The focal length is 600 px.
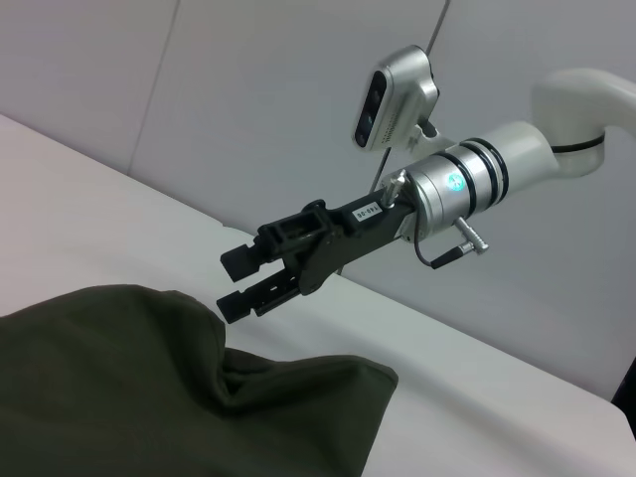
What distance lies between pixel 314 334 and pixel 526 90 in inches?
15.68

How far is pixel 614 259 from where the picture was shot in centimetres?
73.2

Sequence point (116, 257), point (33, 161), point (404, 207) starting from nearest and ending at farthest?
point (404, 207) → point (116, 257) → point (33, 161)

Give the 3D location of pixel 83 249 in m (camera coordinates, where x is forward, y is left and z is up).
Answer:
(0.597, 0.222, -0.008)

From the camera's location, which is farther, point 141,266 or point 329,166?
point 329,166

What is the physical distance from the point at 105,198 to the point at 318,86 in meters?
0.316

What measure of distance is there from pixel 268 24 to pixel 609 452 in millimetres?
652

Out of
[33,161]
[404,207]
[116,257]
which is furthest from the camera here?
[33,161]

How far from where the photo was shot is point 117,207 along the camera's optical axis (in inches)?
30.28

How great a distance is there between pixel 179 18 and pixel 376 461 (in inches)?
27.15

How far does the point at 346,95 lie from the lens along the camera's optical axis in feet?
2.646

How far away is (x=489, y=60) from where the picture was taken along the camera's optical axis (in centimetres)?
74.5

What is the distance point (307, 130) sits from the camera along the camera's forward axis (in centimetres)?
83.1

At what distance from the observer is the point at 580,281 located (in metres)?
0.747

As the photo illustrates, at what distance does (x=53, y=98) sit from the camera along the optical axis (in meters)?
0.958

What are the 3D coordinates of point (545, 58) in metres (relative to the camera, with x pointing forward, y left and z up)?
(0.725, -0.277, 0.219)

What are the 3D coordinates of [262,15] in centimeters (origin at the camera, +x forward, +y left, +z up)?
(82.8, 6.6, 30.8)

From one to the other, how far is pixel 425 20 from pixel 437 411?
483 millimetres

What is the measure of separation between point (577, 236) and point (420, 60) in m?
0.365

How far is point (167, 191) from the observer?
917mm

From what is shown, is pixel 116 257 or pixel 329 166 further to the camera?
pixel 329 166

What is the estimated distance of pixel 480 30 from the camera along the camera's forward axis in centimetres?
74.3
